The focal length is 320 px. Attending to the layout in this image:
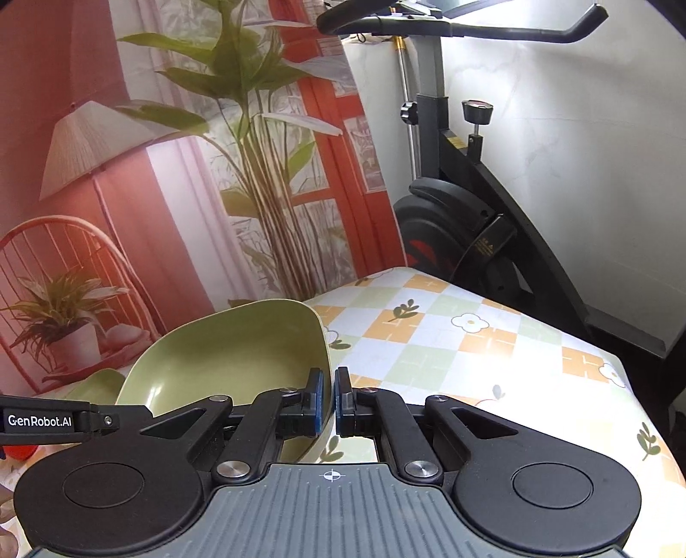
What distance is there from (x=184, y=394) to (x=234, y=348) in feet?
0.15

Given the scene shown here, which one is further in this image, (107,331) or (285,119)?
(107,331)

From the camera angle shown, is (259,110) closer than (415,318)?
No

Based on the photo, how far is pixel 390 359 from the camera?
12.66 inches

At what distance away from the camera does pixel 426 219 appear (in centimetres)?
67.0

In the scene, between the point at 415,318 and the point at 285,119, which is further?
the point at 285,119

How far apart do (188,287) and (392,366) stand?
42.6 cm

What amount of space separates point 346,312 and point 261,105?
14.94 inches

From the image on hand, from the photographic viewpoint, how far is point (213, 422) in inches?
3.01

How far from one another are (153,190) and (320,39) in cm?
41.0

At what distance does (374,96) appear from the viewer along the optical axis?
0.83 meters

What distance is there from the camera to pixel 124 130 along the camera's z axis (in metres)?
0.41

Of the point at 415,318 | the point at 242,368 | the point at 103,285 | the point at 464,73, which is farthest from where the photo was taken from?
the point at 464,73

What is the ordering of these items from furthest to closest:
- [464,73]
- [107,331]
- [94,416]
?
[464,73] → [107,331] → [94,416]

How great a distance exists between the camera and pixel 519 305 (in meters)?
0.54

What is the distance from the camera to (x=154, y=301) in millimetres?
561

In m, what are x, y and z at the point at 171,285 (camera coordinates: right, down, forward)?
(-0.294, -0.027, 0.558)

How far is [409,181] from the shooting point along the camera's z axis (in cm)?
93.5

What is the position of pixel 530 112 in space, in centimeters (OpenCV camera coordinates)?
(48.1, -44.2, 55.2)

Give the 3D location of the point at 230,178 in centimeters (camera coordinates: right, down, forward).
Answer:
(-16.7, -21.1, 51.6)

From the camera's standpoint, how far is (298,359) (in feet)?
0.60

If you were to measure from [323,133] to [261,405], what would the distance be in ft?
1.80

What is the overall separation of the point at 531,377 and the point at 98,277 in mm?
676
